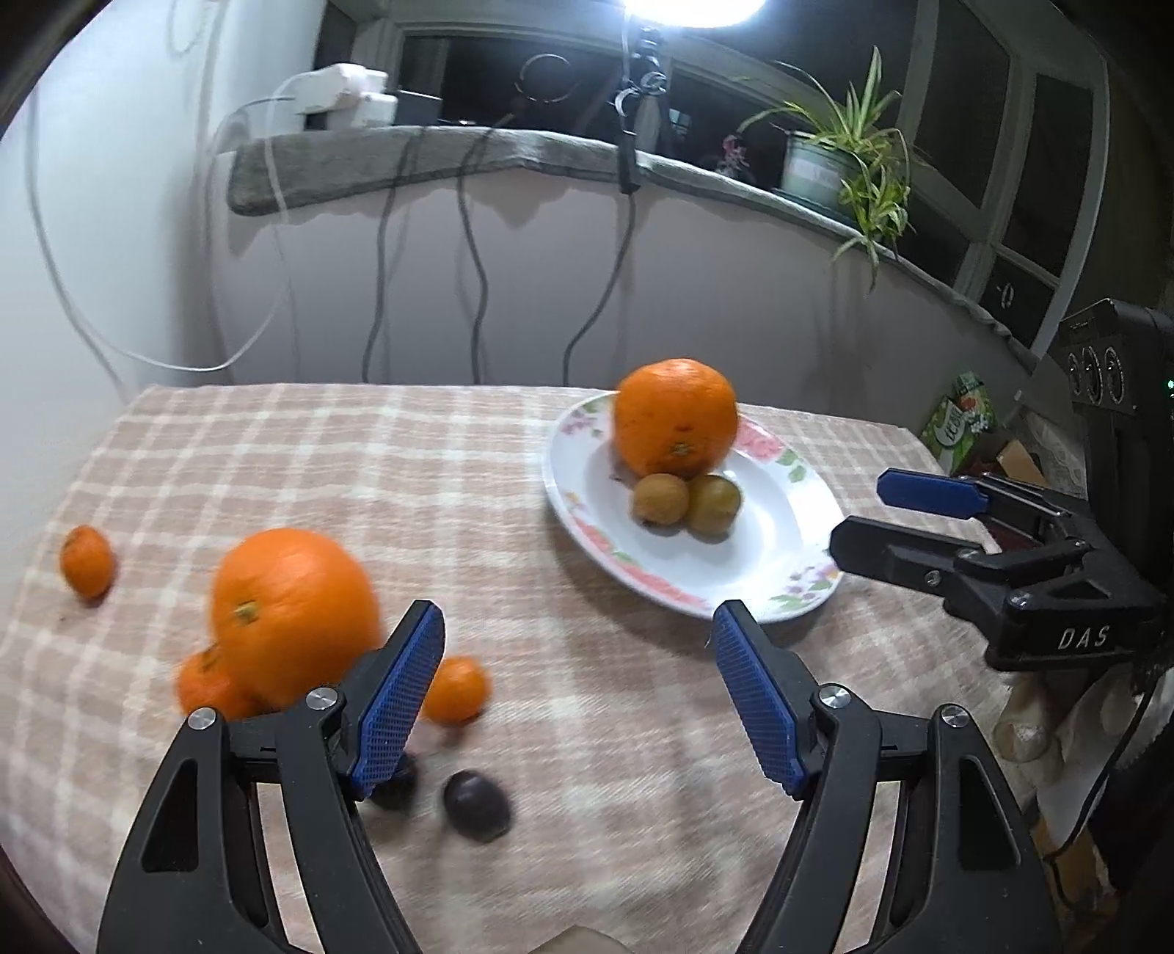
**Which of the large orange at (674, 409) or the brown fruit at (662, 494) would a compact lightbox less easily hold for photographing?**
the large orange

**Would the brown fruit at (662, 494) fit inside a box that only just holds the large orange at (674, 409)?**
yes

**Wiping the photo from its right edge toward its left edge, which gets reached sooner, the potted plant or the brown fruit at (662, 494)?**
the potted plant

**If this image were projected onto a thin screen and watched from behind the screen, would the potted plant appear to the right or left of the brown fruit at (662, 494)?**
left

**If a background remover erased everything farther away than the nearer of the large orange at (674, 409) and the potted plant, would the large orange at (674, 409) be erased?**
no

